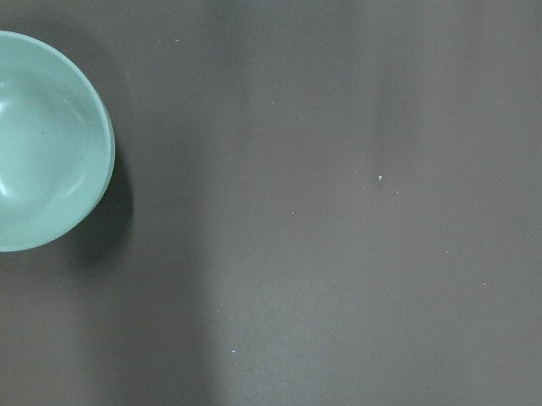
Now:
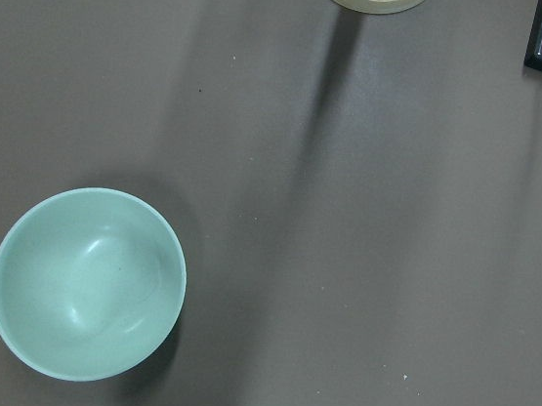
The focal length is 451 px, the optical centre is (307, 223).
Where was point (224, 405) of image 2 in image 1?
[198, 247]
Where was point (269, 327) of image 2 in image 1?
[223, 158]
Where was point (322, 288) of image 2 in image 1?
[271, 103]
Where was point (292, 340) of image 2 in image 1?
[252, 166]
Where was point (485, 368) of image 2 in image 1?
[464, 149]
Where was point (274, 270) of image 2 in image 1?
[214, 96]
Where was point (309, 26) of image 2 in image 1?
out of view
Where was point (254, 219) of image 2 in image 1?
[174, 41]
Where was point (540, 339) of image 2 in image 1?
[520, 105]
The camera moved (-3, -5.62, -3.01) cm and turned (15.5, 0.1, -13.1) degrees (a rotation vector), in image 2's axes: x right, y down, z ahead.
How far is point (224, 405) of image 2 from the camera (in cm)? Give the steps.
Match in image 1: (198, 247)
Lens distortion: small
Corrected for the turn = (198, 247) rotated by (-15.5, -0.1, 13.1) degrees = (175, 346)
Shift in y = 346 − 405 = -59 px
Pixels from centre = 346 − 223 = 123 px
Depth = (focal length × move down − pixels from centre × move ahead) ÷ shift = (451 × (-5.62) − 123 × (-3.01)) ÷ (-59) = (-2534.62 − (-370.23)) ÷ (-59) = -2164.39 ÷ (-59) = 36.7 cm
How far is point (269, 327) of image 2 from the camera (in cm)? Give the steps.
Match in image 1: (223, 158)
Lens distortion: small
Corrected for the turn = (223, 158) rotated by (-15.5, -0.1, 13.1) degrees = (226, 262)
Shift in y = 262 − 327 = -65 px
Pixels from centre = 262 − 223 = 39 px
Depth = (focal length × move down − pixels from centre × move ahead) ÷ shift = (451 × (-5.62) − 39 × (-3.01)) ÷ (-65) = (-2534.62 − (-117.39)) ÷ (-65) = -2417.23 ÷ (-65) = 37.2 cm
